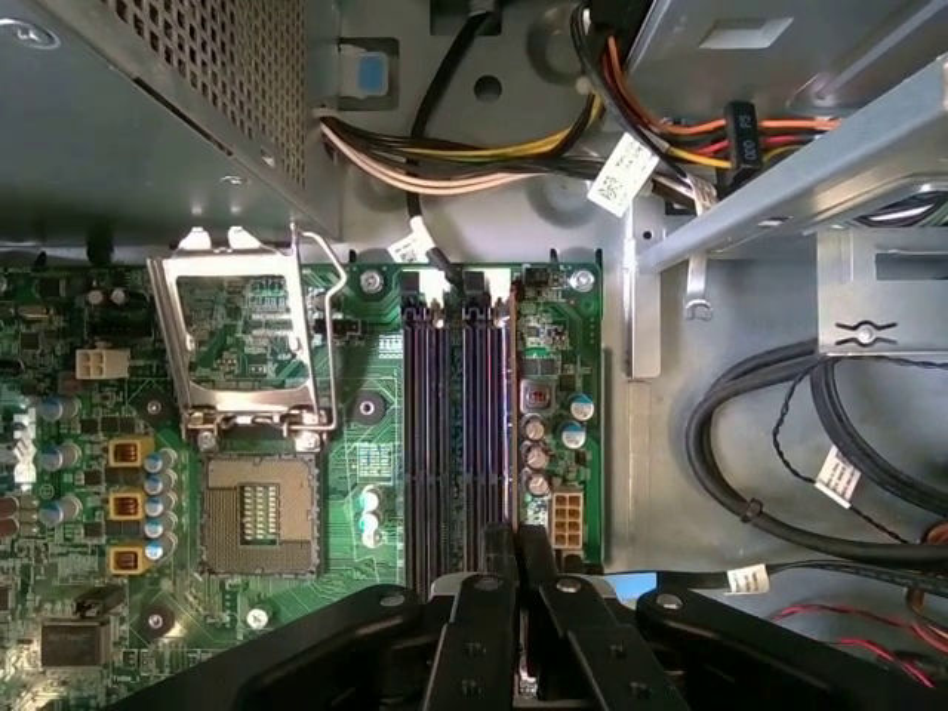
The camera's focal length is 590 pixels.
the CPU socket physical width: 4.0cm
the CPU socket depth from viewpoint: 20.2cm
